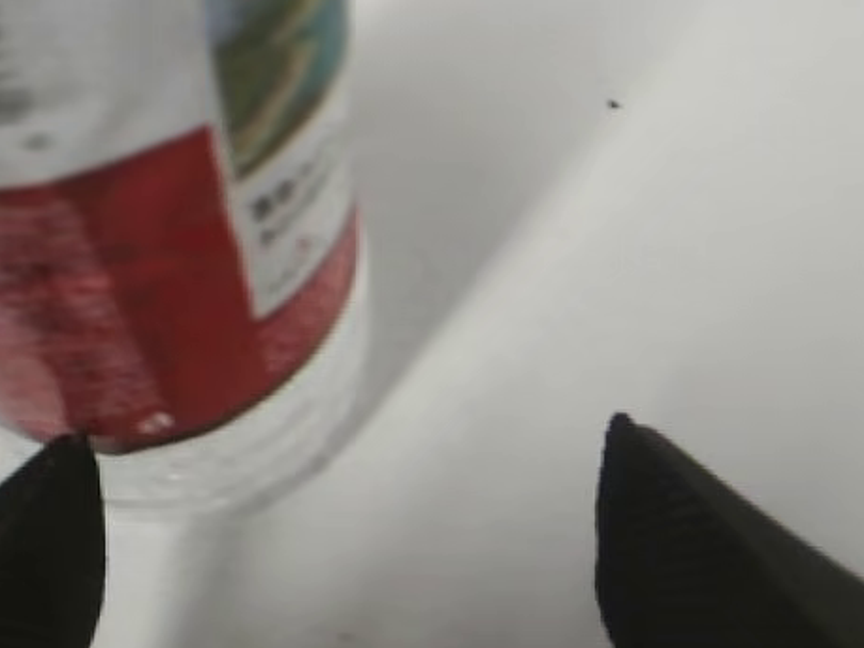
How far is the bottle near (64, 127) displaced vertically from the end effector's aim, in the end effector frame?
That's 53 mm up, gripper frame.
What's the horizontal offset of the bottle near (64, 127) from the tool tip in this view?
Close to 25 mm left.
